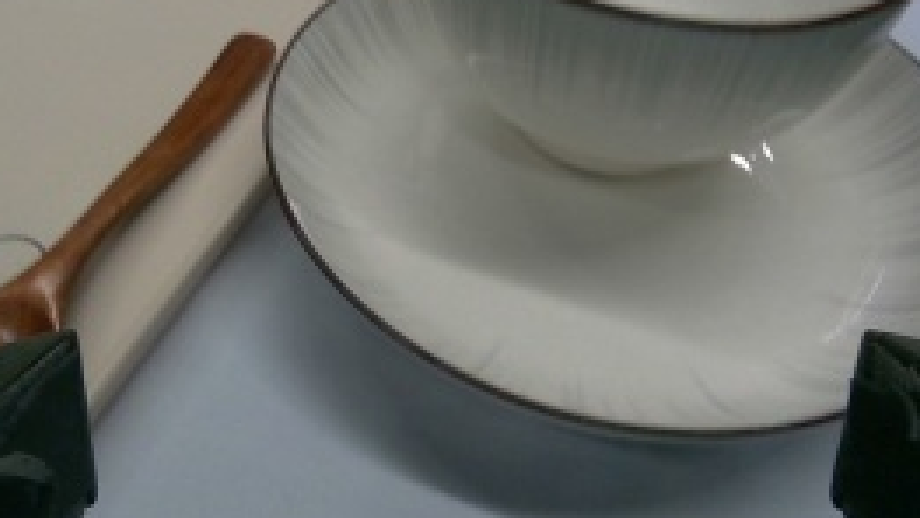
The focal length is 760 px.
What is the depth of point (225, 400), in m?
0.180
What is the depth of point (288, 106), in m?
0.199
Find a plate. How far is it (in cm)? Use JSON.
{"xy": [655, 302], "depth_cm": 19.0}
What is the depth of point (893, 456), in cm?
7.9
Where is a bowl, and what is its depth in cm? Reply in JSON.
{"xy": [659, 19], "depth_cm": 14.3}
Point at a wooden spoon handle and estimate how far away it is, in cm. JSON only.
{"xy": [197, 124], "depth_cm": 22.4}
